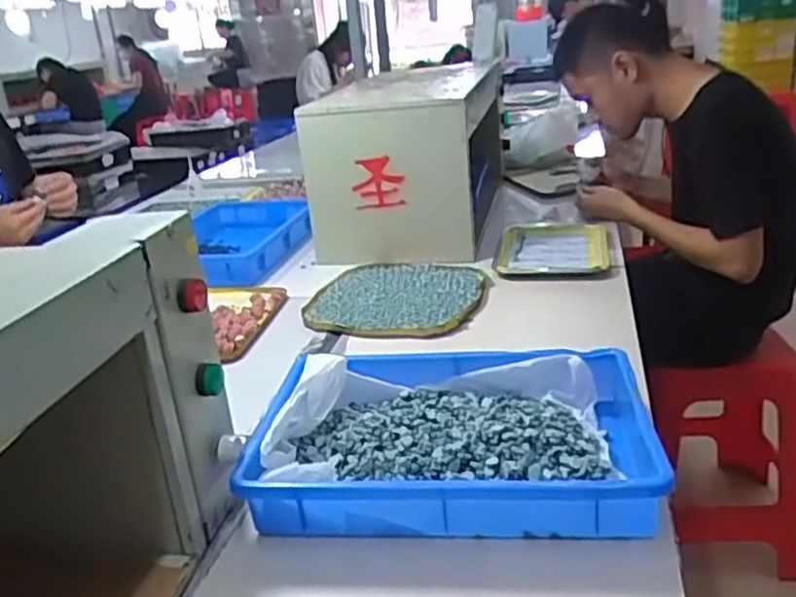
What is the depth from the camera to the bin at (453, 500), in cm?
68.1
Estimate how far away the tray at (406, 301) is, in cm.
109.1
